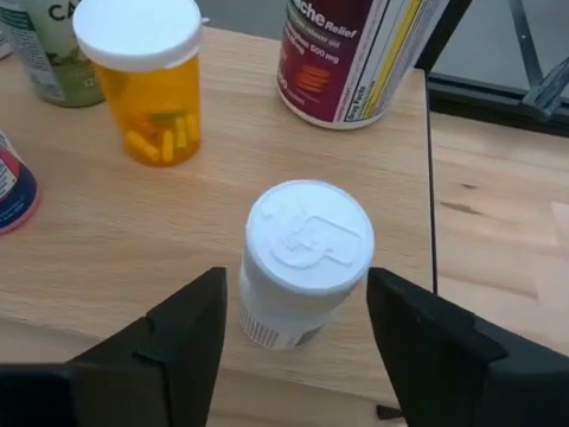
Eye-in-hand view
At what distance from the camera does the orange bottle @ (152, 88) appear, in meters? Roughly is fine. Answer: 0.14 m
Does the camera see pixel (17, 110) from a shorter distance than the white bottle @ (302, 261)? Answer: no
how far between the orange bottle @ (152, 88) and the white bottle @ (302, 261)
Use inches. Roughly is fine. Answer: 4 in
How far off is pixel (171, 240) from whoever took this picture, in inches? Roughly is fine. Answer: 6 in
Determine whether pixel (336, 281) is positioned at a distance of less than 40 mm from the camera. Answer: no
